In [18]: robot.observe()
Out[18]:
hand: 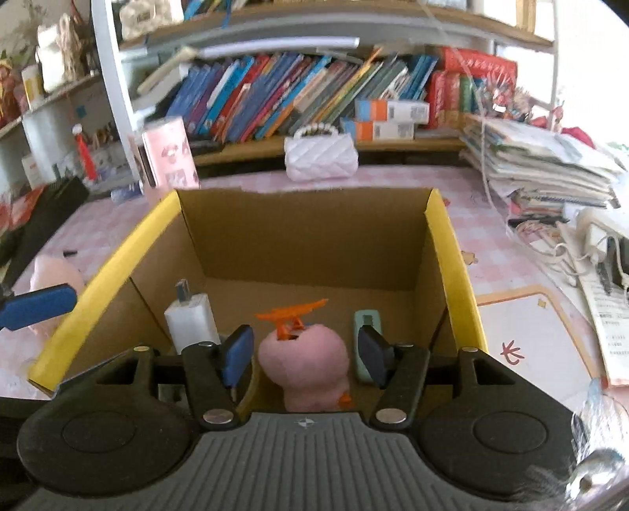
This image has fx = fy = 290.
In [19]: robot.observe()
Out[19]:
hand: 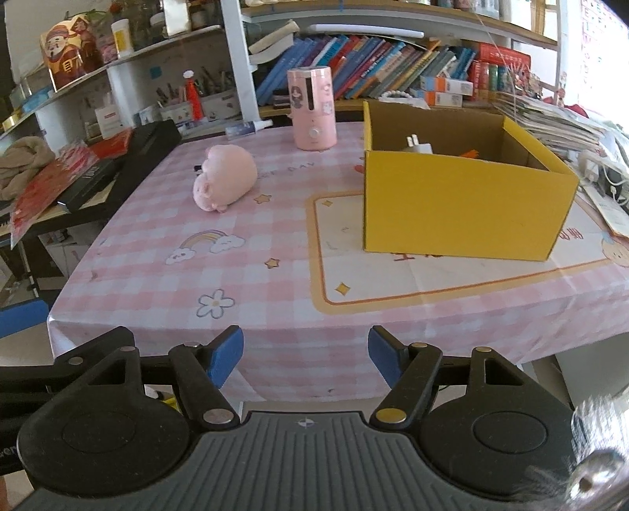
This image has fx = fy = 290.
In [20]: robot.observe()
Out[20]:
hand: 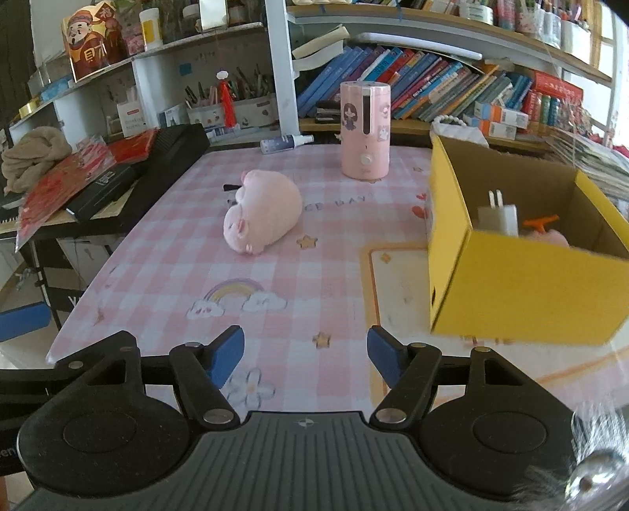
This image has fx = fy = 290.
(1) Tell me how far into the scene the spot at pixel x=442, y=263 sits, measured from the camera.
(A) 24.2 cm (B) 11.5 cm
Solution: A
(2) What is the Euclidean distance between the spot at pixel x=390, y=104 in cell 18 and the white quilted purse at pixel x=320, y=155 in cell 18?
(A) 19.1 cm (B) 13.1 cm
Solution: A
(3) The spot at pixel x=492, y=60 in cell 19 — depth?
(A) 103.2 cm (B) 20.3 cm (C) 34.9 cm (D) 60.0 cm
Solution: D
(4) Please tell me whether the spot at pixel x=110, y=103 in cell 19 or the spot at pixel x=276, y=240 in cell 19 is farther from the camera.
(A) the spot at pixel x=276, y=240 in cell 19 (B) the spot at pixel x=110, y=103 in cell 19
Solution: B
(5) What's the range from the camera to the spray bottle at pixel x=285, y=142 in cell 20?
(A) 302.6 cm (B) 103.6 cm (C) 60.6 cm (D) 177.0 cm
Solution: C
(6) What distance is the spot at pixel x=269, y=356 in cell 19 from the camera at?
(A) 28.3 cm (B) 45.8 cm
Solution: A
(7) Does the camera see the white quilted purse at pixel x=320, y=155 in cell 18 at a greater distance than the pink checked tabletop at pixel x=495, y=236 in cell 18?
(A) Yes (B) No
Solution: A
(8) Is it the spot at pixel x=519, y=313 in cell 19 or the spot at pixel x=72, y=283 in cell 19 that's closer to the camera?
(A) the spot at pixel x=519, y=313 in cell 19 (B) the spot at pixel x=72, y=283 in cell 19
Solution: A
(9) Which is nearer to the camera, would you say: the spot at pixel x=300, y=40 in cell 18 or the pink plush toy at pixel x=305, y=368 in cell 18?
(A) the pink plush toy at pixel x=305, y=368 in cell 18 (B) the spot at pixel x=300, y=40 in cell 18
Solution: A
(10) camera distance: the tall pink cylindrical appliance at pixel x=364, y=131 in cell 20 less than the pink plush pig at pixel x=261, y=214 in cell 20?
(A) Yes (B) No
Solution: B
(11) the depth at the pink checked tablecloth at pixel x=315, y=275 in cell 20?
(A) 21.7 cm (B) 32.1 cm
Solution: B
